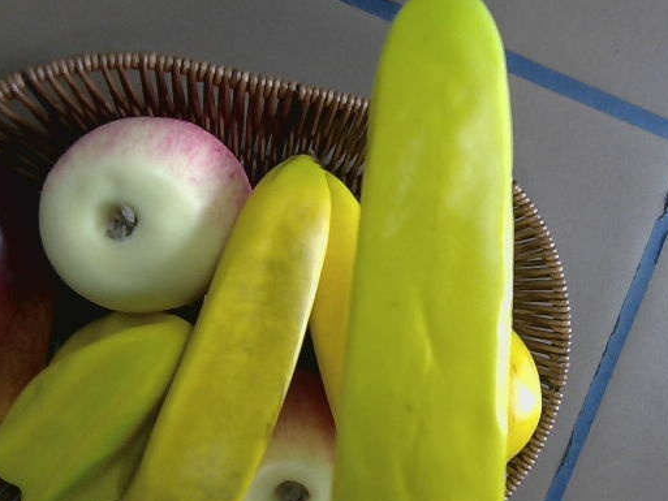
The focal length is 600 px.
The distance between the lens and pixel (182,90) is 259 millimeters.
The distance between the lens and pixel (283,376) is 212 millimeters.
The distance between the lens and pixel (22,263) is 234 millimeters.
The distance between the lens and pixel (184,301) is 238 millimeters.
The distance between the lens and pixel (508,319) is 108 millimeters.
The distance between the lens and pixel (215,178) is 230 millimeters.
